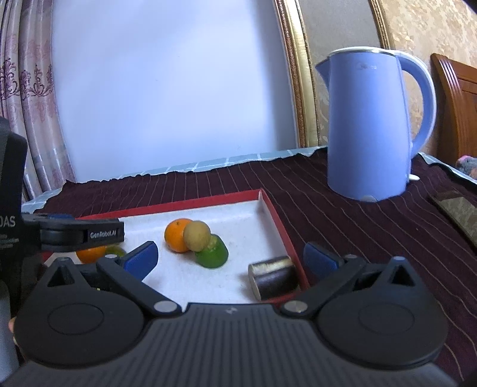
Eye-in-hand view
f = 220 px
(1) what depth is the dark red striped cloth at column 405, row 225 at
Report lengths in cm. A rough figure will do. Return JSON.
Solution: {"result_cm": 21}
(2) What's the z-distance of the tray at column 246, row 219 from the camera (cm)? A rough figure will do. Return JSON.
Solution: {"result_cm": 30}
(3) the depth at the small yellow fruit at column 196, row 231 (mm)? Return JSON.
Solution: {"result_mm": 203}
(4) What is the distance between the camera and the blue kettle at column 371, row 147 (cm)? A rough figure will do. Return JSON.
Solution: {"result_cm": 27}
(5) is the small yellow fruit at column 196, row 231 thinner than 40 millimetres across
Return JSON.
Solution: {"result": true}
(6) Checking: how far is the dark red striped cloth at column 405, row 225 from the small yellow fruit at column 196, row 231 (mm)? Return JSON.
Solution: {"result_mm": 247}
